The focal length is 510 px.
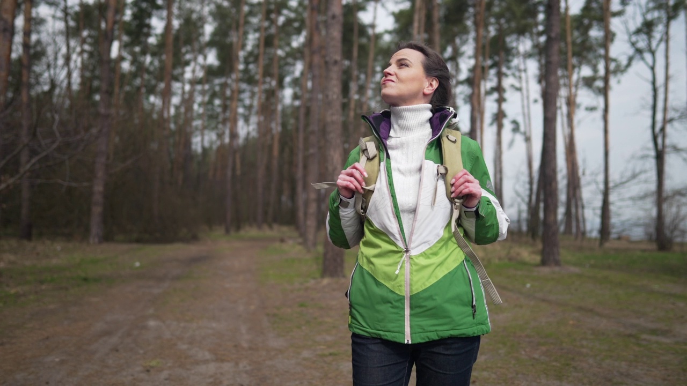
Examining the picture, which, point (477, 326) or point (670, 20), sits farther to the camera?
point (670, 20)

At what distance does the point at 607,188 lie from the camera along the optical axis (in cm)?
2136

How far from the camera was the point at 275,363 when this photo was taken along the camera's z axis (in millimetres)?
5047

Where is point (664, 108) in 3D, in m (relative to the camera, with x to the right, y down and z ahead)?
(13.14, -3.48, 20.83)

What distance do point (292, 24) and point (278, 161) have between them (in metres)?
19.2

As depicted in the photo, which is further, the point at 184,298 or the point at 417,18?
the point at 417,18

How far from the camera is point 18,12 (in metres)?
16.9

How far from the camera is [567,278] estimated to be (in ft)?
34.8

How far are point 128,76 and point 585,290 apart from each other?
26.4 meters

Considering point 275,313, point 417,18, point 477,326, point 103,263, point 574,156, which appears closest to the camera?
point 477,326

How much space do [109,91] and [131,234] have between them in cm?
629

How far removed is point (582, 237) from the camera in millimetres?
23031

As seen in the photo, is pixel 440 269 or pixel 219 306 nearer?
pixel 440 269

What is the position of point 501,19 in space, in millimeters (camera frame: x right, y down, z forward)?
(7926, -8736, 25625)

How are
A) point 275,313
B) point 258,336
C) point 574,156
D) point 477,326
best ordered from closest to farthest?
point 477,326, point 258,336, point 275,313, point 574,156

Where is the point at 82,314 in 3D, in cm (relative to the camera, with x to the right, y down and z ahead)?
(-355, 166, 695)

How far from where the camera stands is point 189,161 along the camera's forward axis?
30969 mm

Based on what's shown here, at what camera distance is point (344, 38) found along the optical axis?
27672 millimetres

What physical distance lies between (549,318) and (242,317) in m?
4.24

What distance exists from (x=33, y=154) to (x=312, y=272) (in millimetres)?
11794

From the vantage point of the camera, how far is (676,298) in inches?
326

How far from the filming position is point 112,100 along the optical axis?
27.5 metres

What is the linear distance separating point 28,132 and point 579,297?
1384 cm
